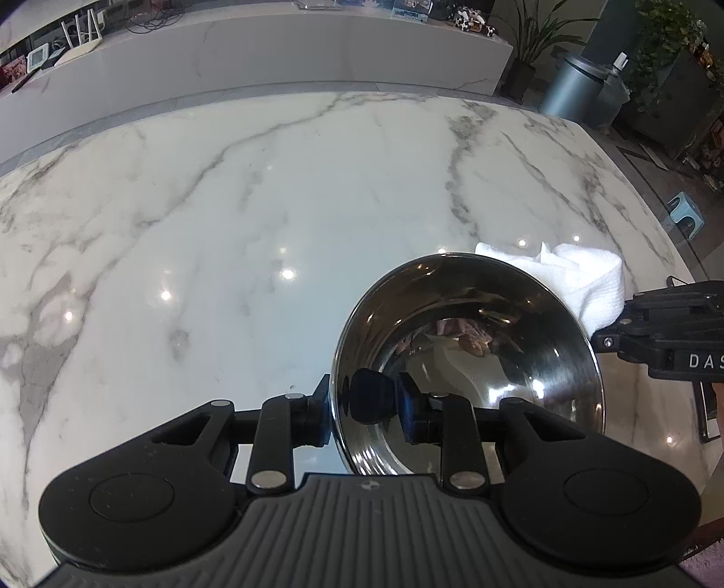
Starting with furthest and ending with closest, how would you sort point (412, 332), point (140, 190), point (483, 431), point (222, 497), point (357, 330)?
point (140, 190), point (412, 332), point (357, 330), point (483, 431), point (222, 497)

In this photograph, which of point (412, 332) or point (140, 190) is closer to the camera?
point (412, 332)

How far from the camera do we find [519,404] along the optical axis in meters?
0.09

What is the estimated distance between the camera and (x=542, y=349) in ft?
0.53

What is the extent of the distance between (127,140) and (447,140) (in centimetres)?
35.0

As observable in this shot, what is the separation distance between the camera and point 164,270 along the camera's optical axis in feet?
0.66

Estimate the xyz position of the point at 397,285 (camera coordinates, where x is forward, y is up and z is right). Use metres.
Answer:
(0.145, 0.007, 0.012)

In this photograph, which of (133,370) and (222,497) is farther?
(133,370)

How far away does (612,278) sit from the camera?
141mm

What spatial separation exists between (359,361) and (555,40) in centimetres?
182.1

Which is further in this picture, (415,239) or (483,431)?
(415,239)

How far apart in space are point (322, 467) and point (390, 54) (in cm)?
143.9

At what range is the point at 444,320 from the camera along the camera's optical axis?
0.551 feet

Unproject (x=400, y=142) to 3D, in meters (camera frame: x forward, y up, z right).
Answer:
(0.314, 0.161, 0.033)

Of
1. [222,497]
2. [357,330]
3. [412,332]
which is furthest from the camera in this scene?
[412,332]

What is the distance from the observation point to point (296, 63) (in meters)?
1.03

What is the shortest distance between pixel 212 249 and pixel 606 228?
0.41m

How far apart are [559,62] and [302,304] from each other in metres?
1.90

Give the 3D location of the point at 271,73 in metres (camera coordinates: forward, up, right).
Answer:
(1.041, 0.876, -0.371)

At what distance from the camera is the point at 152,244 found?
8.24 inches

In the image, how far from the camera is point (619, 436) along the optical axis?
0.20m

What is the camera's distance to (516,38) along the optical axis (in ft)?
3.95

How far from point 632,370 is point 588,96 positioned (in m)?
1.73
